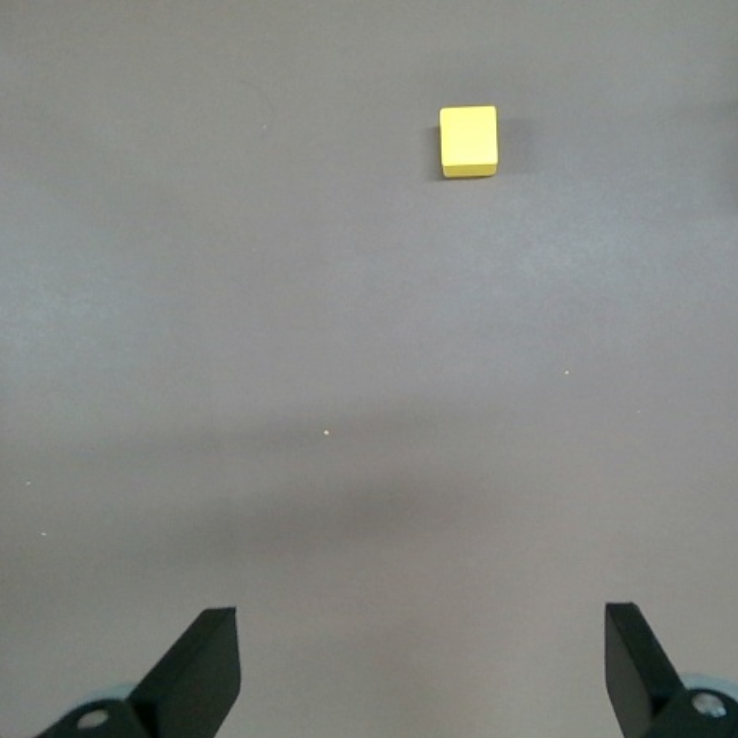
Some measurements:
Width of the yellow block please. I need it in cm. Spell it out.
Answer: five centimetres
